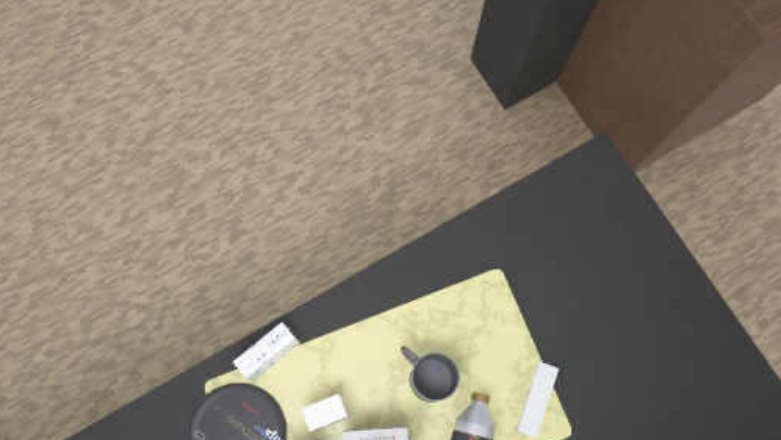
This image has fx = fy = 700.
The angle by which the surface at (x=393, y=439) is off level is 0 deg.
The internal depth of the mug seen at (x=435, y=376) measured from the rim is 10.0cm.
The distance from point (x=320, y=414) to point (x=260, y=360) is 13.8cm.
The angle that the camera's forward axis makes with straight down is 16 deg.
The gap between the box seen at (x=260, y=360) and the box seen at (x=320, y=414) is 9.8cm.
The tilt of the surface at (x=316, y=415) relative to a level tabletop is 0 deg.
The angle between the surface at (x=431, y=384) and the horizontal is 0 deg.
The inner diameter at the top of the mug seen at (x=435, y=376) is 7.1cm.
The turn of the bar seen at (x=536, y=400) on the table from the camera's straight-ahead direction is 18 deg.
